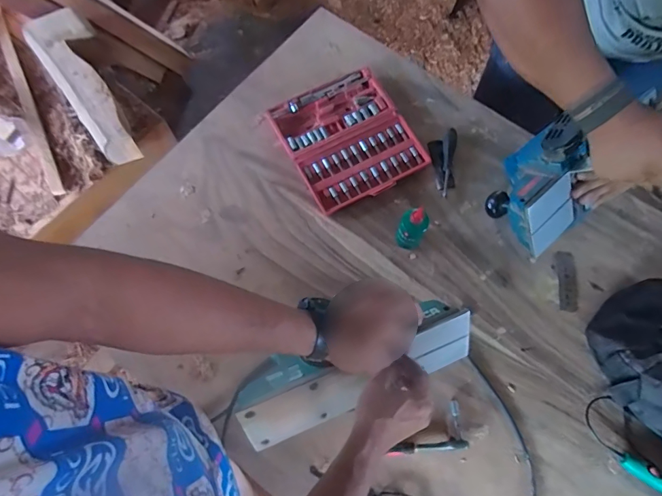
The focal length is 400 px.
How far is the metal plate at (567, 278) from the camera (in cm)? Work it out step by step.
Edges: (561, 251), (572, 312)
Real size ~ 11.4 cm
Size in pixels = sqrt((572 - 561)**2 + (312 - 251)**2) = 62 px
Depth = focal length * real size / size in pixels = 400 * 11.4 / 62 = 73.5 cm
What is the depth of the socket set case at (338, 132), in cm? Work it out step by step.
Edges: (316, 87), (378, 194)
Real size ~ 24.2 cm
Size in pixels = sqrt((378 - 316)**2 + (194 - 87)**2) = 124 px
Depth = focal length * real size / size in pixels = 400 * 24.2 / 124 = 78.1 cm
